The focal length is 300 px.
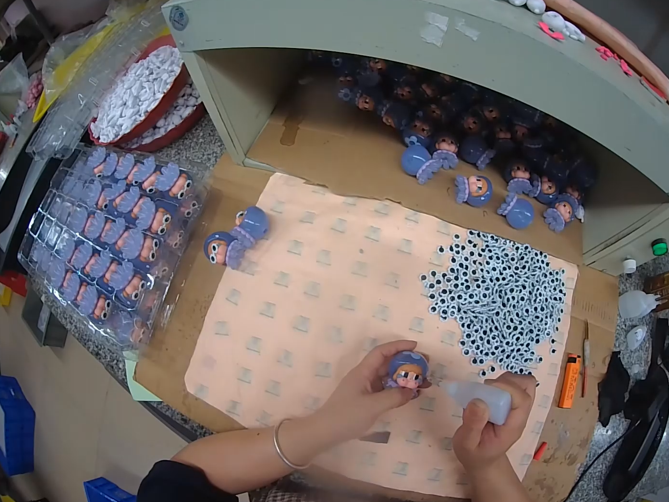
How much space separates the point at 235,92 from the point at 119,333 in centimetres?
33.8

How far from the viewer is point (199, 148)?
0.442m

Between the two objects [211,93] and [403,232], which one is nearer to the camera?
[211,93]

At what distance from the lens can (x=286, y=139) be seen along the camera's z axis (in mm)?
414

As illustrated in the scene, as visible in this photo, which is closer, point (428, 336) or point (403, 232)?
point (428, 336)

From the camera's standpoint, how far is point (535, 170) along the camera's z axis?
36.0 centimetres

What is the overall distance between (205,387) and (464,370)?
12.75 inches

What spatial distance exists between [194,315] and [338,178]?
26.6 centimetres

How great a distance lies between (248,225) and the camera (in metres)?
0.349

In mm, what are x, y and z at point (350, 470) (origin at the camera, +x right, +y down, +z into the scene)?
(17, 259, 278)

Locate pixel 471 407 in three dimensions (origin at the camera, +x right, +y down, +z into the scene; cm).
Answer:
(10.5, 12.0, 18.6)

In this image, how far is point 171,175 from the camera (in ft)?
0.989

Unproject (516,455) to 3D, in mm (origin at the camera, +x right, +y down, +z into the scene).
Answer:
(248, 278, 272)

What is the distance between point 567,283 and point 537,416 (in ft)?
0.654

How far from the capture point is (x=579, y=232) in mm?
347

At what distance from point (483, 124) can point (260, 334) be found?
1.450ft

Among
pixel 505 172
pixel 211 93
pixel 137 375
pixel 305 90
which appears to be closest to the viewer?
pixel 211 93

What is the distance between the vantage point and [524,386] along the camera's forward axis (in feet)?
0.617

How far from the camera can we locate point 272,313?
1.137 ft

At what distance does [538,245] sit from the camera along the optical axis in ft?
1.164

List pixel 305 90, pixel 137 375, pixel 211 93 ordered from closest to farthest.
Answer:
pixel 211 93
pixel 137 375
pixel 305 90

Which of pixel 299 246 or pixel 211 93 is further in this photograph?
pixel 299 246

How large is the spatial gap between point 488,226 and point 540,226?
9.1 cm
